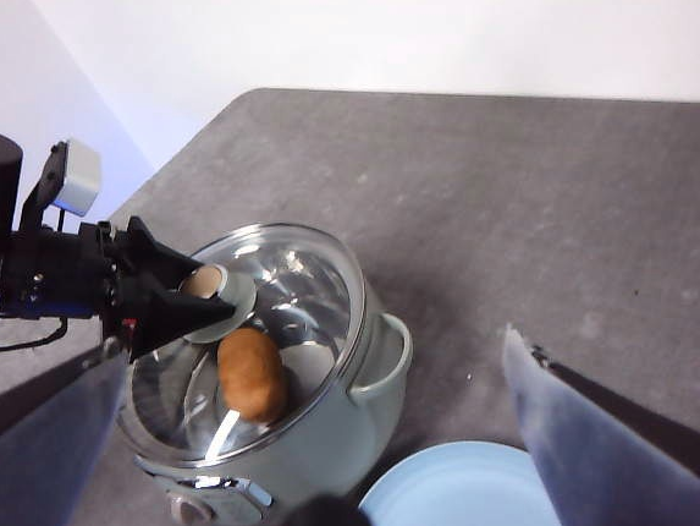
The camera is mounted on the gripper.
If I flick the plate @ [462, 491] sideways toward whichever left-or-right border of the image is farthest, does it go right or left?
Answer:
Left
Which edge of the image, left or right, is the gripper closer to than the potato is?
Answer:
Right
Relative to the potato, does the gripper go toward or away from it when sliding slightly left in the camera's view?
Answer:
Toward
